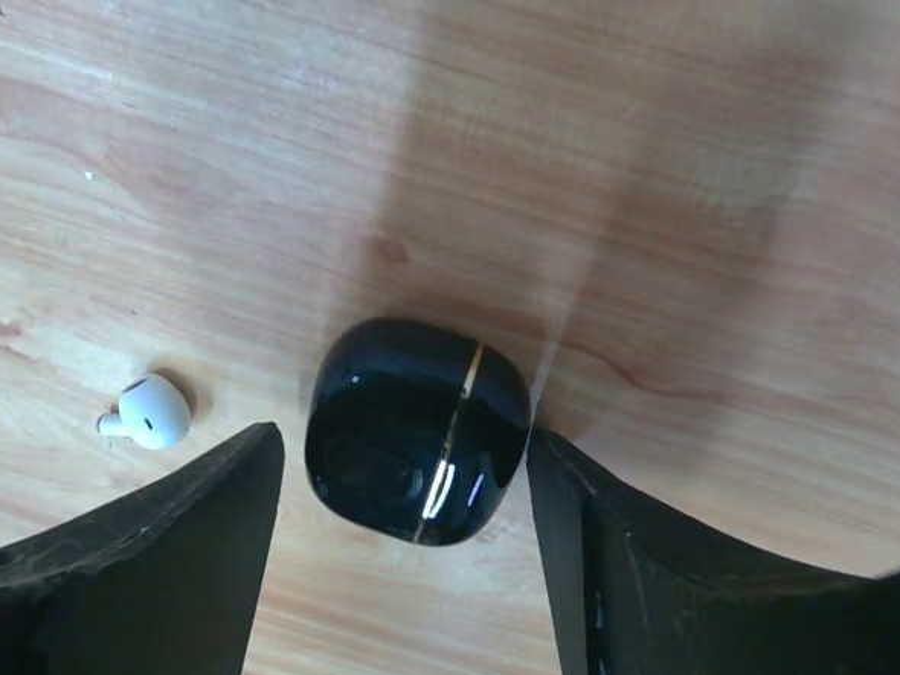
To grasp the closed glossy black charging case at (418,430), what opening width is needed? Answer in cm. 4.3 cm.
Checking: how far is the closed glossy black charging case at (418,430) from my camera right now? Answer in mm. 126 mm.
